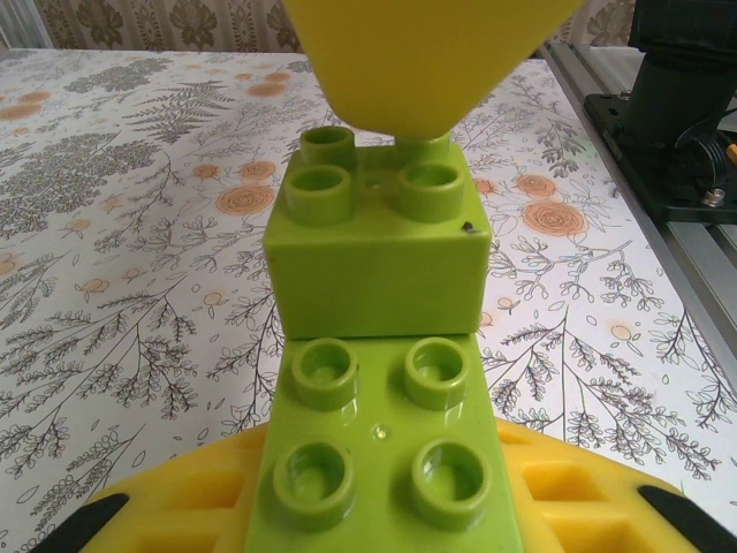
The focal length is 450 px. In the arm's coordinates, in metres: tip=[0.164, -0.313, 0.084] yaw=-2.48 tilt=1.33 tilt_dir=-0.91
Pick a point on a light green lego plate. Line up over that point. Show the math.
Light green lego plate: at (382, 454)
Where the gripper would land: (381, 441)
Error right in the picture: about 0.001 m
Error up in the picture: about -0.021 m
Picture right, in the arm's axes = (cos(yaw), sin(yaw)) = (cos(-2.48), sin(-2.48)) = (-0.789, -0.614)
Picture up, in the arm's axes = (-sin(yaw), cos(yaw)) = (0.614, -0.789)
Move = error right * picture right + error up * picture up = 0.001 * (-0.789, -0.614) + (-0.021) * (0.614, -0.789) = (-0.014, 0.016) m
New position = tip + move = (0.164, -0.313) + (-0.014, 0.016) = (0.150, -0.297) m
Length of the move = sqrt((-0.014)^2 + 0.016^2) = 0.021 m
Lined up to begin with (within 0.02 m)? 0.021 >= 0.02, so no
